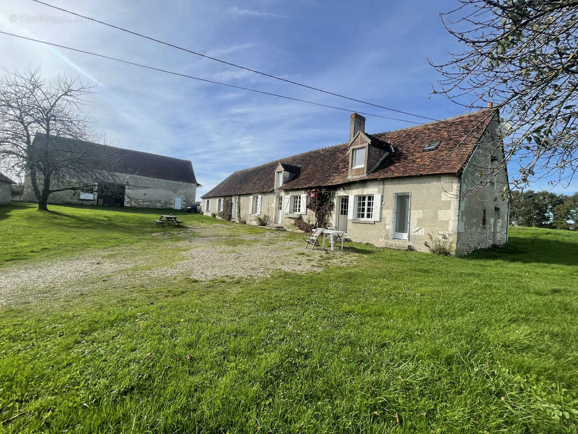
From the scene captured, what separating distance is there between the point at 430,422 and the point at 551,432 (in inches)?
33.5

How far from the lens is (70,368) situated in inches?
84.7

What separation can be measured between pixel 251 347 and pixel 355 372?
1097mm

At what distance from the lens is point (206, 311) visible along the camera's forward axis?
3.43 meters

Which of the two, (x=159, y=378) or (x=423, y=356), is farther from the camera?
(x=423, y=356)

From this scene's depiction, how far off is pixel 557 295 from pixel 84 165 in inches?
961

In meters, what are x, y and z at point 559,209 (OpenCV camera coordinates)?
(40.40, -1.09, 35.16)

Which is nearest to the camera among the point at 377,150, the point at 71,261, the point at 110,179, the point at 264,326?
the point at 264,326

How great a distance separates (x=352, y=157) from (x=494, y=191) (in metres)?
6.86

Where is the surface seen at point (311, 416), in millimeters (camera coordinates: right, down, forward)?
(171, 1519, 1796)

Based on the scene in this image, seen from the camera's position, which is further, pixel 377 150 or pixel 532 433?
pixel 377 150

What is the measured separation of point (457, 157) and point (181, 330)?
10.9 meters

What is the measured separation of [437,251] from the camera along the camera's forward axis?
9164mm

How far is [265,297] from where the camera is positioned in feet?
13.4

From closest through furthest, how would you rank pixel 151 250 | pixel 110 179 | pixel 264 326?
pixel 264 326
pixel 151 250
pixel 110 179

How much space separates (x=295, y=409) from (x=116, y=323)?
8.34 feet

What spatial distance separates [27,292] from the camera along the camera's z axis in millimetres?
4055

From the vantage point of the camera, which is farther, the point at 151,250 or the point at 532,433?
the point at 151,250

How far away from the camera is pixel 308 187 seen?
47.9 ft

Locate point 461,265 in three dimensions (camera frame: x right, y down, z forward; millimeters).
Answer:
(5516, 1537, 7551)

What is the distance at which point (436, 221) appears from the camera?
30.5ft

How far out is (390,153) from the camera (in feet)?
41.2

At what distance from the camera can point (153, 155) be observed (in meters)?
35.2
